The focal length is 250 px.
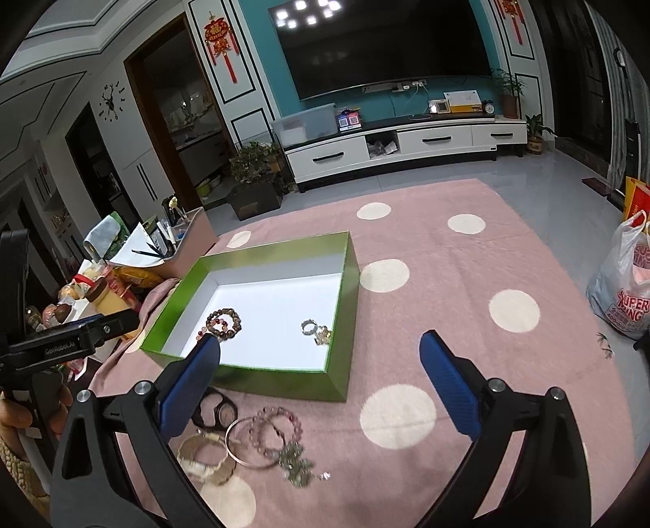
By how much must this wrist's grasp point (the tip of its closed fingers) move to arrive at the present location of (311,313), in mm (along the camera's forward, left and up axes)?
(205, 15, -30)

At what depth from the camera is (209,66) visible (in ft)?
4.888

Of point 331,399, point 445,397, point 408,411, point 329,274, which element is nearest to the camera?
point 445,397

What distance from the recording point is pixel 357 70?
1.488 metres

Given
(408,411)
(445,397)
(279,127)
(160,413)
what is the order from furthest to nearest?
(279,127), (408,411), (445,397), (160,413)

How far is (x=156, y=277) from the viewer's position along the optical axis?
51.4 centimetres

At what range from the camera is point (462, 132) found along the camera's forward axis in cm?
145.8

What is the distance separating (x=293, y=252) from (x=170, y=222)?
0.418 meters

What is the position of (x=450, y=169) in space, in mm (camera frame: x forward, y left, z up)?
(1599, -960, 703)

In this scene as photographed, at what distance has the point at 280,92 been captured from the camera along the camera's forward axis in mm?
1687

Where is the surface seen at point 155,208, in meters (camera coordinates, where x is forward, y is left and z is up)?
(2.474, 1.989, 0.662)

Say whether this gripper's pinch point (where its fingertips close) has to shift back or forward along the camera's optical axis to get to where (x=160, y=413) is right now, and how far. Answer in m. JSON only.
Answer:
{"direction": "back", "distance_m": 0.074}

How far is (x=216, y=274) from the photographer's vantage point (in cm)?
43.1

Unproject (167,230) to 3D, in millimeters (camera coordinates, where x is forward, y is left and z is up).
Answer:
(519, 372, 80)

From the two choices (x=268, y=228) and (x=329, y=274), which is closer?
(x=329, y=274)

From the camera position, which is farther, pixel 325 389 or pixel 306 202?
pixel 306 202

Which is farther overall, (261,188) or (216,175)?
(216,175)

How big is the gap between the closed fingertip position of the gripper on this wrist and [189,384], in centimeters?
7.4

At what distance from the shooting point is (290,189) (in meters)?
2.026

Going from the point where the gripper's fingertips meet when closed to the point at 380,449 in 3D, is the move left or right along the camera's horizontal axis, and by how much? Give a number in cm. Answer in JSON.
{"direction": "right", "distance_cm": 5.2}

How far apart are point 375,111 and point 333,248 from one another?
1.888 meters

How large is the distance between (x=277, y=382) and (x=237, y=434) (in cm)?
9.3

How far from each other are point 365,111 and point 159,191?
230.8 centimetres

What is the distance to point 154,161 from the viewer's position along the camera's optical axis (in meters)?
2.096

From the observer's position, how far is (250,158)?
1.833 m

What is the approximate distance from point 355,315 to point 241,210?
1.766m

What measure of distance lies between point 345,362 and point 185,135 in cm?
429.3
